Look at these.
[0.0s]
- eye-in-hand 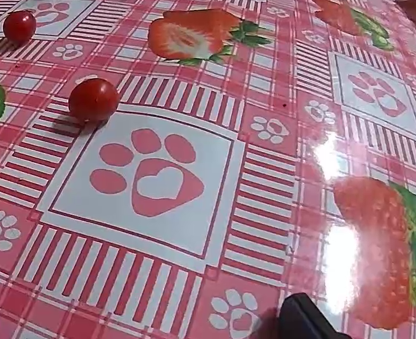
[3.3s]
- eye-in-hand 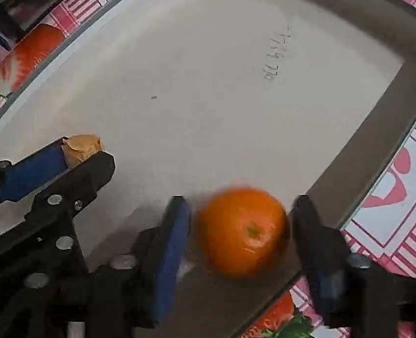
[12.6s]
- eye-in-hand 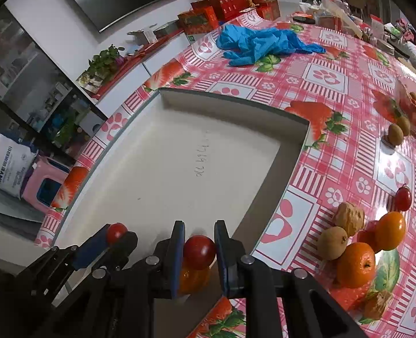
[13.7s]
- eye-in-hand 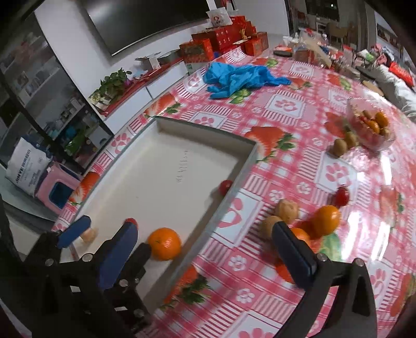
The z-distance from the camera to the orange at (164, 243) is 6.2 inches.
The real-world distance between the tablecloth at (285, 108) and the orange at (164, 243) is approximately 12.2 inches.
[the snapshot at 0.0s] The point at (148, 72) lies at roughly 7.3 inches from the camera.
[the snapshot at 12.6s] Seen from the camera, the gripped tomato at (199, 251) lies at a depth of 3.9 inches.
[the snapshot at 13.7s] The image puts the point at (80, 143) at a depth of 44.1 inches.
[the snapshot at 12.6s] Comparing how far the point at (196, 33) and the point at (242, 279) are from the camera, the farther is the point at (196, 33).
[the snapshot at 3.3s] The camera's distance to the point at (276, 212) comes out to 4.7 inches.
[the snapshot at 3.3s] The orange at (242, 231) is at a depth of 4.6 inches.
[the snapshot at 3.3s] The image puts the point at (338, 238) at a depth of 3.5 inches.
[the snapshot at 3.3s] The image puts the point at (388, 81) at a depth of 6.1 inches.
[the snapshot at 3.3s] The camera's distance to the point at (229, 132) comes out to 6.7 inches.
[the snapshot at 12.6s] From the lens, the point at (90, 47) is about 40.9 inches away.
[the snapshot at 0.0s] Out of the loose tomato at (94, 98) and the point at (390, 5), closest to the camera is the loose tomato at (94, 98).
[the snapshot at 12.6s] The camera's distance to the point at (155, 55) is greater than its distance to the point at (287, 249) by 48.1 inches.
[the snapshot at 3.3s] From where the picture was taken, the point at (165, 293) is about 3.1 inches away.
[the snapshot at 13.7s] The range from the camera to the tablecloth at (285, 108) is 10.4 inches.
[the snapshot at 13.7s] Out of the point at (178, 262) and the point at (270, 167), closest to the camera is the point at (178, 262).
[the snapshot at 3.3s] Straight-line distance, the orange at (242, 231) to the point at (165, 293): 1.8 inches.
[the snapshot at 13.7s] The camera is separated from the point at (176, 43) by 62.5 inches.
